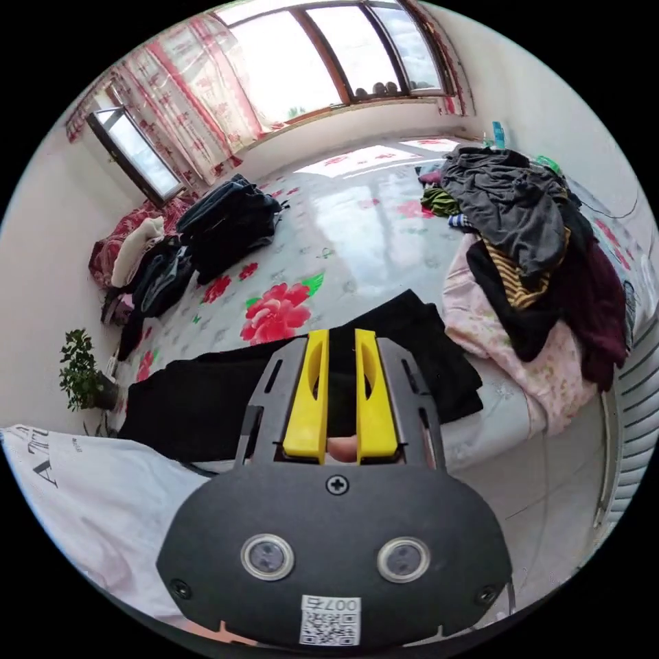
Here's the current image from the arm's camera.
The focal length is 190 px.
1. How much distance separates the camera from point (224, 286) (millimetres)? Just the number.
616
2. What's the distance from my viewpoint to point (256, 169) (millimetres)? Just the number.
1243
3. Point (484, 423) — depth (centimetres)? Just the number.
20
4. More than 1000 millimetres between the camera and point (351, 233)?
no
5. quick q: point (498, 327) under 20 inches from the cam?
yes
